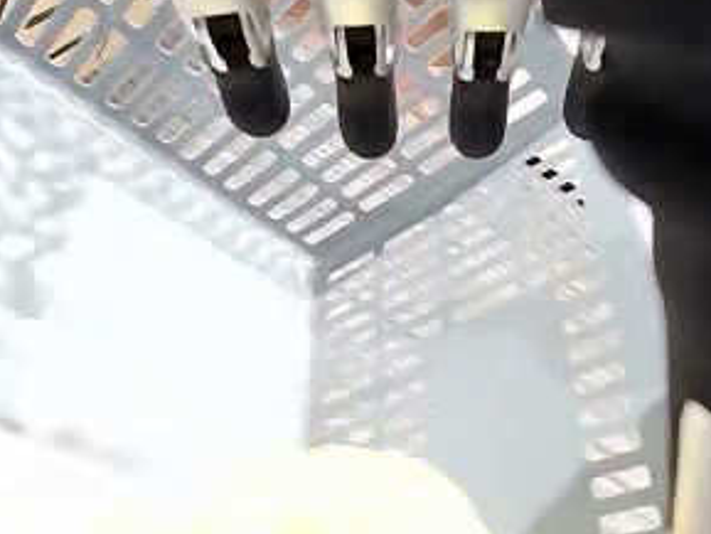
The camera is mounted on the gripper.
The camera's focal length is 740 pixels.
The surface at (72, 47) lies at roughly 34.7 cm from the camera.
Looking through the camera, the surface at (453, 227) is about 36.5 cm away.
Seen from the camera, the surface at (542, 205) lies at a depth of 32.9 cm.
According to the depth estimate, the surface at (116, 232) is 34.5 cm from the camera.
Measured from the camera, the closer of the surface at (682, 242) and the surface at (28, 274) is the surface at (682, 242).
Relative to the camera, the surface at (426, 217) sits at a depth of 38.3 cm.
